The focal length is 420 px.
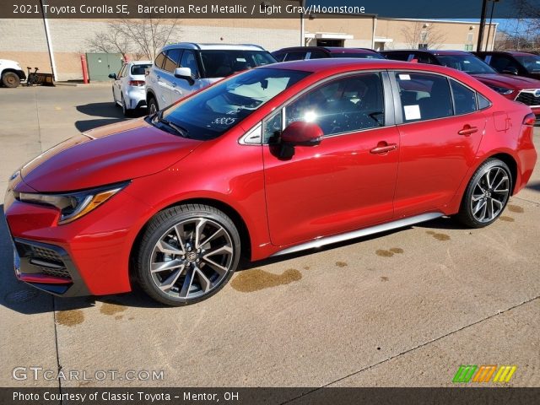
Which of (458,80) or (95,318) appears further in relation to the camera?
(458,80)

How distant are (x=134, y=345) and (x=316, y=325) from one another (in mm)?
1186

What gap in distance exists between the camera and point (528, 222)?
456cm

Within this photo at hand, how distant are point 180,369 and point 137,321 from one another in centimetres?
58

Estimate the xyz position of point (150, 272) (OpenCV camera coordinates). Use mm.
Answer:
(-804, 469, 2811)

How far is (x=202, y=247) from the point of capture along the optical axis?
2984 millimetres

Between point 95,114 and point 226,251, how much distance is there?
10882 mm

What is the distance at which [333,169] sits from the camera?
3.24 m

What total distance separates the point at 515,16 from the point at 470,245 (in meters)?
38.4

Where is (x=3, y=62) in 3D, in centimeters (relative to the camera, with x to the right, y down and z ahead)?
(-1332, -699, 2088)

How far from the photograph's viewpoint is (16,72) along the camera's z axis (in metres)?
21.1

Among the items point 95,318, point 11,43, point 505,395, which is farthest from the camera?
point 11,43

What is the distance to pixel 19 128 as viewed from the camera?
9633mm

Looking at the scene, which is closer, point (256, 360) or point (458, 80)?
point (256, 360)

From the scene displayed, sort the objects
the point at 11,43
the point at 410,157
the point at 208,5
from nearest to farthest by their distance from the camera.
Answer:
the point at 410,157 < the point at 11,43 < the point at 208,5

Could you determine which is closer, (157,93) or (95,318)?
(95,318)

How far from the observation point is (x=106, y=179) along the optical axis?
269cm

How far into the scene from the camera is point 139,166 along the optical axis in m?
2.77

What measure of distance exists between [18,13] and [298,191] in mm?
31253

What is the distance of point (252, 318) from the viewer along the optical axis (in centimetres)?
289

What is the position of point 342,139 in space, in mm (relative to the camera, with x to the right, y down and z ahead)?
(577, -497, 3297)

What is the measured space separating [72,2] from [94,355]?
1250 inches

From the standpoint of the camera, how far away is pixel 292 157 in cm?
308
